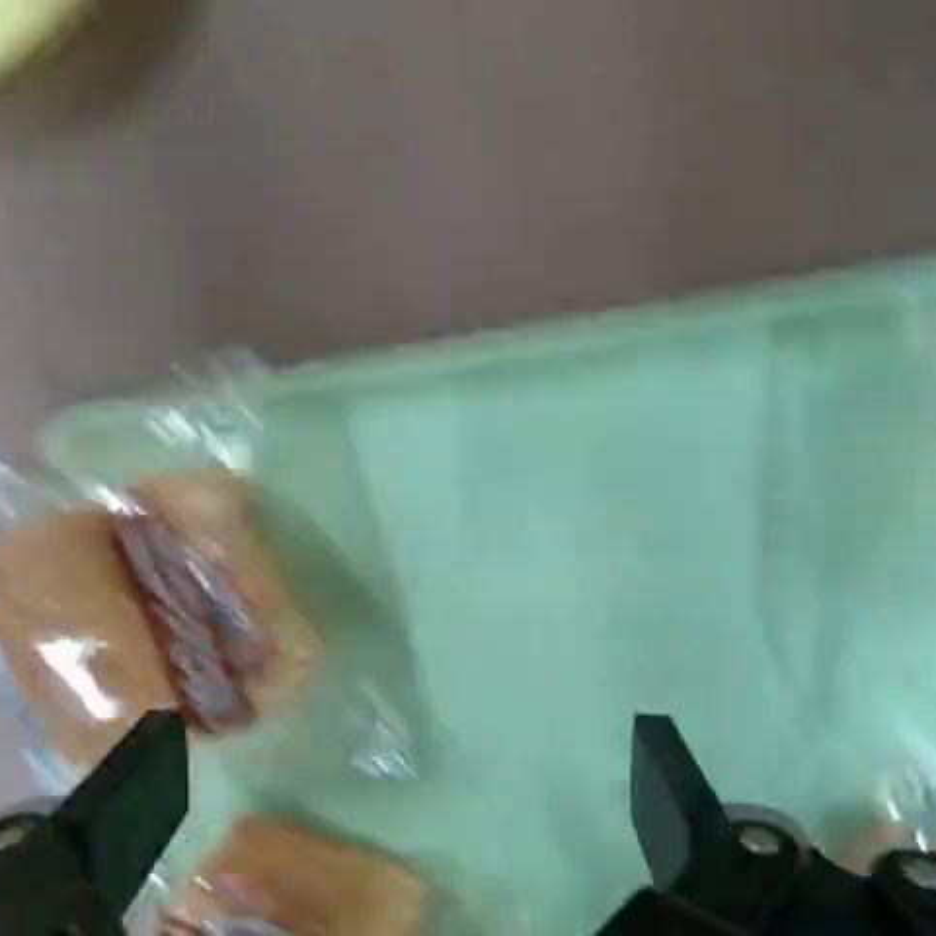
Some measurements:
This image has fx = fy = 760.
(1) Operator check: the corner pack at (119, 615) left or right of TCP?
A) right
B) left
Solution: B
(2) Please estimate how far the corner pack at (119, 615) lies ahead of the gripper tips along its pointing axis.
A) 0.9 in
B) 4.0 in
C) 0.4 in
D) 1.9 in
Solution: D
